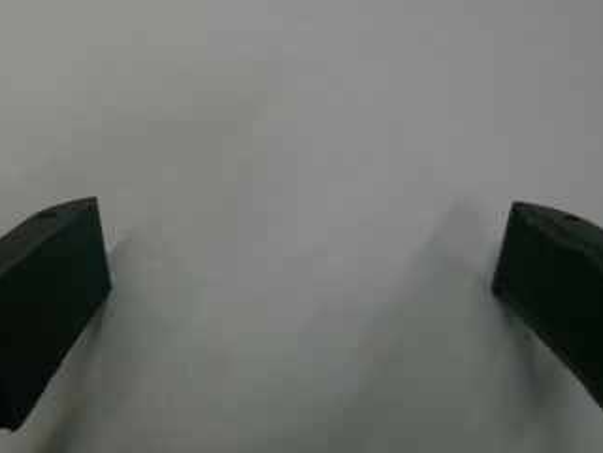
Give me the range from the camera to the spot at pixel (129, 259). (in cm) The camera is 9.4 centimeters from the spot at pixel (129, 259).
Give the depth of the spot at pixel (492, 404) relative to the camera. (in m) Close to 0.087 meters.
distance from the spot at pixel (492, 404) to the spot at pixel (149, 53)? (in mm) Roughly 130 millimeters.
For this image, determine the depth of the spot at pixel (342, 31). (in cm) Approximately 13.3 centimeters.
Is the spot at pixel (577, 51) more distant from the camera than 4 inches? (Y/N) Y
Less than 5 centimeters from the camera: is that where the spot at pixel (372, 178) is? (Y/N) N
